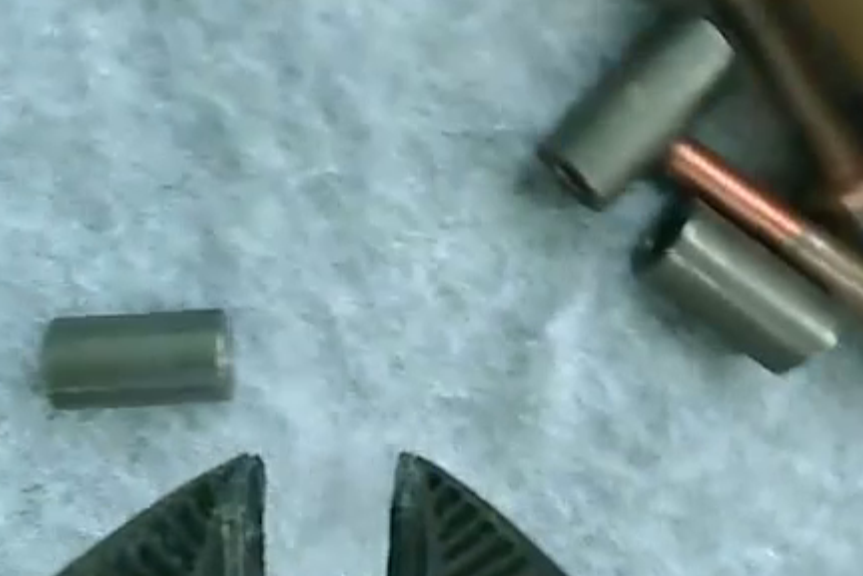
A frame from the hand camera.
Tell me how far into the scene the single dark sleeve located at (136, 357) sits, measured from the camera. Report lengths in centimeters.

16.7 centimeters

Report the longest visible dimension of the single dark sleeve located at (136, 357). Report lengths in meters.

0.037 meters

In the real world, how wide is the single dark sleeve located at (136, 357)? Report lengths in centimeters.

1.7 centimeters

